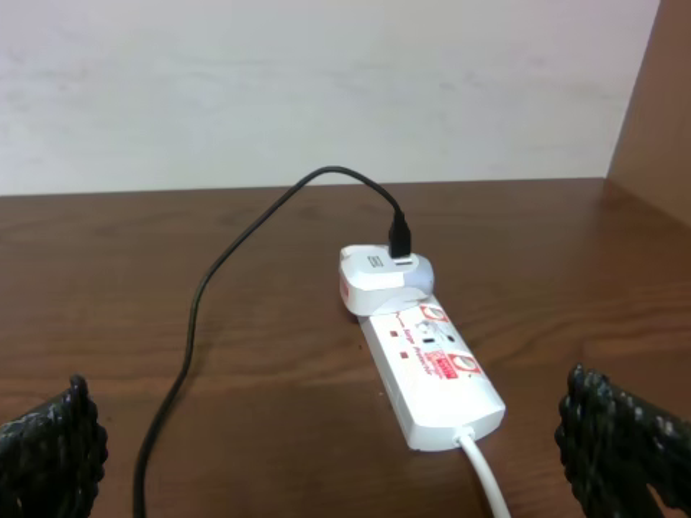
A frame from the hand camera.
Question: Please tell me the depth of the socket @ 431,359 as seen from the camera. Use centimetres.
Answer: The camera is 31.1cm from the socket @ 431,359.

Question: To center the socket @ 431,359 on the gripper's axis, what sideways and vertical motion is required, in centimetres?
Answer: The gripper should go 7.3cm right and 12.0cm down.

